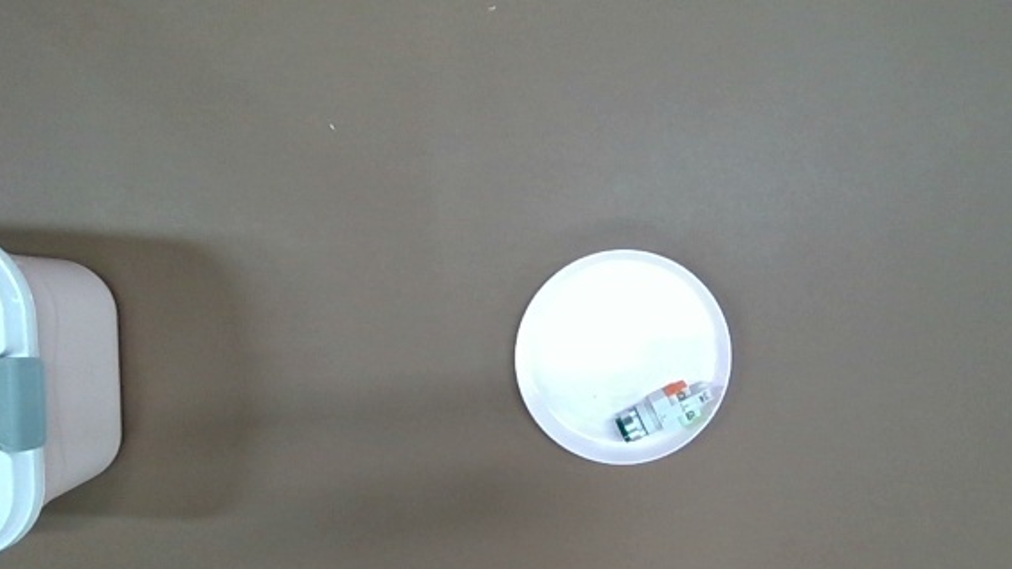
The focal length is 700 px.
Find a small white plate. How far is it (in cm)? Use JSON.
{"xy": [621, 323], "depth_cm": 61.2}
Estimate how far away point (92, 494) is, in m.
0.646
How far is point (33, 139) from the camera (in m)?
0.601
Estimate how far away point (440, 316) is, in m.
0.616
